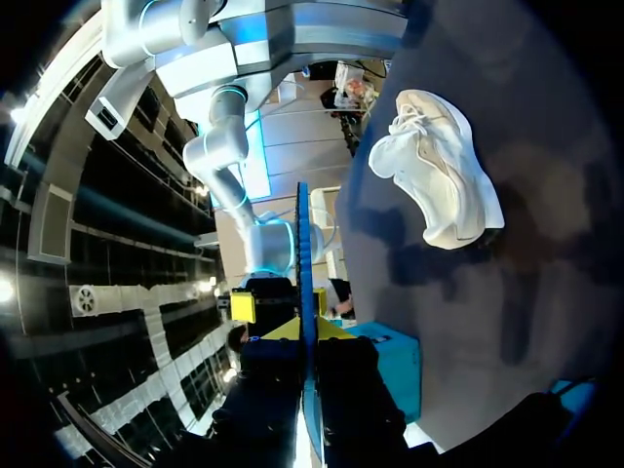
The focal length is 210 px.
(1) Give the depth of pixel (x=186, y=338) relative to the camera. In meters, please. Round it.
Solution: 4.4
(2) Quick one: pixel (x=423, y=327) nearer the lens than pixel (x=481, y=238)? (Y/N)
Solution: N
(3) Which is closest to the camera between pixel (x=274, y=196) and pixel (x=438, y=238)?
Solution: pixel (x=438, y=238)
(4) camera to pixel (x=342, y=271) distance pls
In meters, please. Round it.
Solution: 1.9
